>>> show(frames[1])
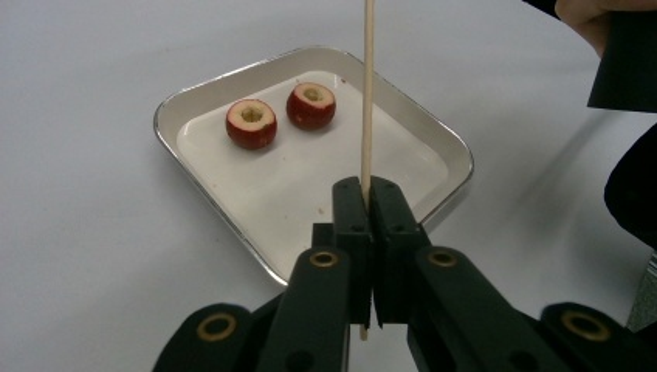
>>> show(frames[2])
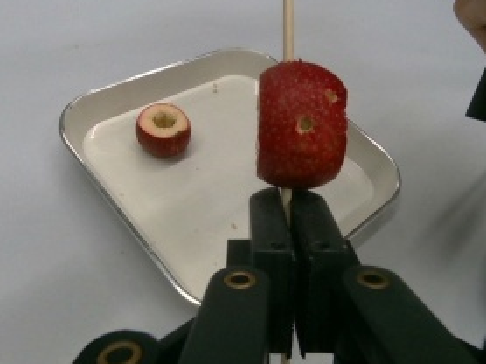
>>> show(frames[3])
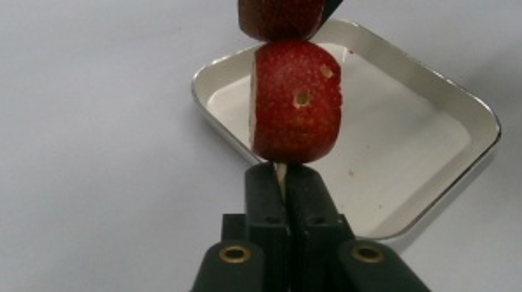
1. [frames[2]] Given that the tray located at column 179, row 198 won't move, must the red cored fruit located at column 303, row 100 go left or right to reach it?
Left
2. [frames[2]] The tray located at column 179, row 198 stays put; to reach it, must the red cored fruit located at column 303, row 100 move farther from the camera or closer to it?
Farther
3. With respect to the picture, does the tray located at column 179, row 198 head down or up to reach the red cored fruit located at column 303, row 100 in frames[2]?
Up
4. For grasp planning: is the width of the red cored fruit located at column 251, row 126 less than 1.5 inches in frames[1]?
Yes
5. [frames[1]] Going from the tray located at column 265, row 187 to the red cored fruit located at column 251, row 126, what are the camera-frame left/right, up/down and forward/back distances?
Left by 0.3 inches; up by 1.3 inches; forward by 0.0 inches
